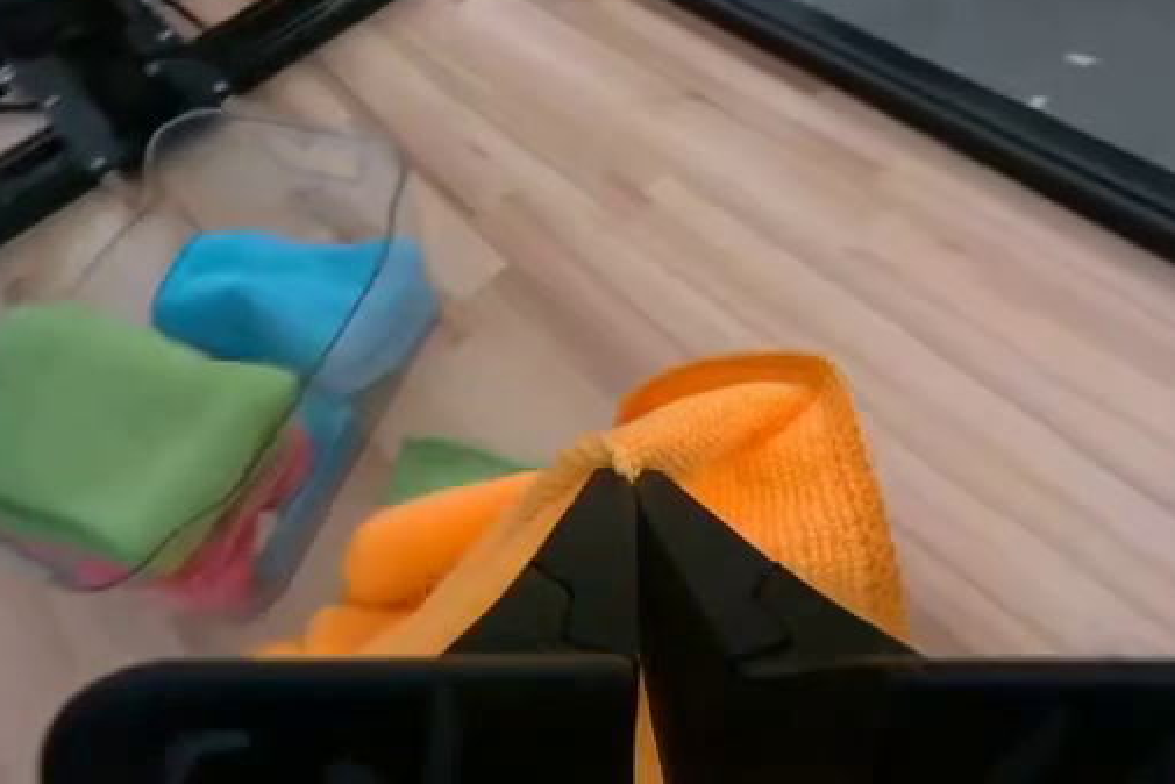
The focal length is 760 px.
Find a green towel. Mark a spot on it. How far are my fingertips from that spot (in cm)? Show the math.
Where the fingertips would meet: pixel (639, 499), depth ~ 10.9 cm
Green towel: pixel (105, 431), depth ~ 33.5 cm
Ahead = object depth - fingertip depth = 33.5 - 10.9 = 22.6 cm
Right of the fingertips ~ -21.6 cm
Down from the fingertips ~ 0.9 cm
Distance = sqrt(ahead**2 + right**2 + down**2) = sqrt(22.6**2 + (-21.6)**2 + 0.9**2) = 31.3 cm
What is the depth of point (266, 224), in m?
0.530
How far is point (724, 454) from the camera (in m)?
0.136
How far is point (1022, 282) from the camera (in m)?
0.420
